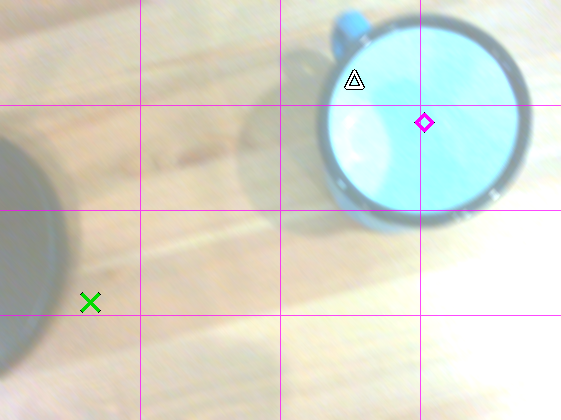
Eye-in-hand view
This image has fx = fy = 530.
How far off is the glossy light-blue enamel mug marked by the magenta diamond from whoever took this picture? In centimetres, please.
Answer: 29.5 centimetres
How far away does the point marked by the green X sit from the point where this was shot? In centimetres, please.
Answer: 30.8 centimetres
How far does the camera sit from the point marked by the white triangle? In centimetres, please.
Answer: 26.5 centimetres
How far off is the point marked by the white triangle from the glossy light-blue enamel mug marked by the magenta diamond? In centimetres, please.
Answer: 5.5 centimetres
